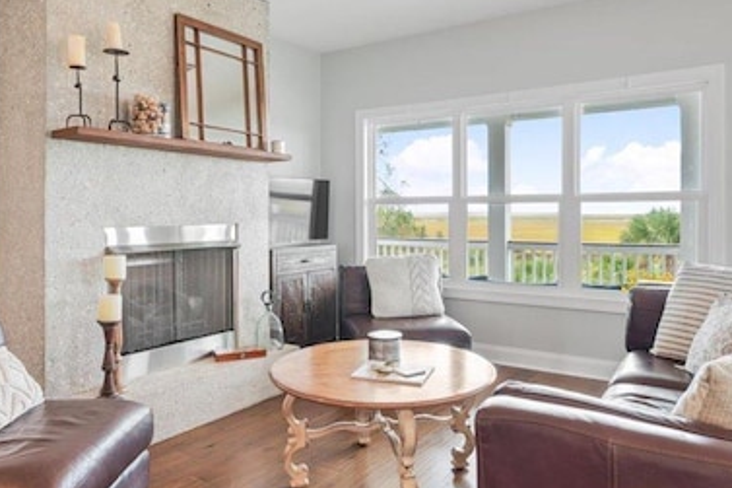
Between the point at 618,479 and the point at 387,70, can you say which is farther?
the point at 387,70

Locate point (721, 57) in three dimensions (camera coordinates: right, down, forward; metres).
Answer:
(2.30, -1.21, 3.47)

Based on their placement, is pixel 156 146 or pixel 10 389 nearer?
pixel 10 389

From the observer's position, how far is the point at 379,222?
509 centimetres

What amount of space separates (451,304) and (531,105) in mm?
1739

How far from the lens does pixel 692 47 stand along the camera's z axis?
140 inches

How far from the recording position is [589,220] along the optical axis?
4075 mm

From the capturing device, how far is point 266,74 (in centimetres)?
392

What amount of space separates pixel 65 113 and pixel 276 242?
2.00m

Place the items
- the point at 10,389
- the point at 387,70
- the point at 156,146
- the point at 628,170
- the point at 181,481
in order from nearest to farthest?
the point at 10,389, the point at 181,481, the point at 156,146, the point at 628,170, the point at 387,70

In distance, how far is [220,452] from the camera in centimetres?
284

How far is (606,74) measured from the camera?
3854 mm

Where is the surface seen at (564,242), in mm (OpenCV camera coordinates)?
(1509, -23, 4148)

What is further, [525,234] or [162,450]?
[525,234]

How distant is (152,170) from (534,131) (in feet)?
9.35

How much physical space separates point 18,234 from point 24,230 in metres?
0.06

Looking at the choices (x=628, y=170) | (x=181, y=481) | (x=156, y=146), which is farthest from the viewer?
(x=628, y=170)

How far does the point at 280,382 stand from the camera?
234 centimetres

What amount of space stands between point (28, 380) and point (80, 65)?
58.0 inches

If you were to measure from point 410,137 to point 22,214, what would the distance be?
3132 millimetres

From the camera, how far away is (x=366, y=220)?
5096 mm

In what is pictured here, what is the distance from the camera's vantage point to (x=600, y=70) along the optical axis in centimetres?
387

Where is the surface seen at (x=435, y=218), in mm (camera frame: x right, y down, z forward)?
(618, -232, 4802)
